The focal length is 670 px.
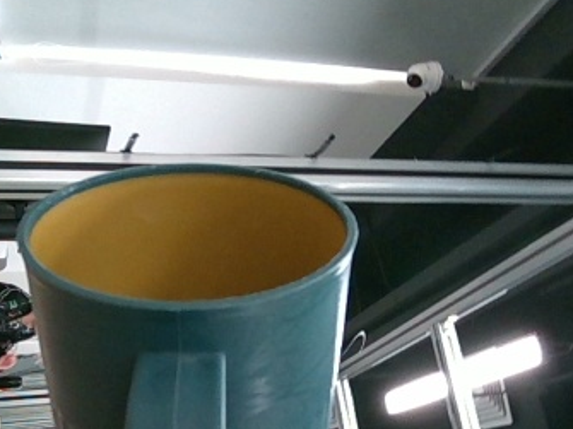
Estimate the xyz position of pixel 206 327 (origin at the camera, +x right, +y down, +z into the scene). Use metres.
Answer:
(-0.014, 0.019, 0.112)

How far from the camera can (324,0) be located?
132.07 inches

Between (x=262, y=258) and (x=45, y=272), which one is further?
(x=262, y=258)

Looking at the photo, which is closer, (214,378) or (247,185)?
(214,378)

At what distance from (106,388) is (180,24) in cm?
330.7

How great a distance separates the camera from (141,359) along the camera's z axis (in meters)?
0.113

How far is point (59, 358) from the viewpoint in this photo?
123mm

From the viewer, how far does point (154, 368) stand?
0.363 feet

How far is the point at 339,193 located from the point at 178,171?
64.1cm

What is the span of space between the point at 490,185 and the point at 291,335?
0.821 m

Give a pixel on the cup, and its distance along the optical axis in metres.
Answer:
(187, 327), 0.111 metres

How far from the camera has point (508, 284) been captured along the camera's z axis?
1.354 metres

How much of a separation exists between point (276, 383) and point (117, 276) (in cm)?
6.8

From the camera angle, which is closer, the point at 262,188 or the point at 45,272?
the point at 45,272

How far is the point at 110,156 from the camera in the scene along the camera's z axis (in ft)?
2.362

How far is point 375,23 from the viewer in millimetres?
3582

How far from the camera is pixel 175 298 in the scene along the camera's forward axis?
0.182 m

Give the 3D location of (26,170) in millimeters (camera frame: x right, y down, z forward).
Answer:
(-268, -46, 668)
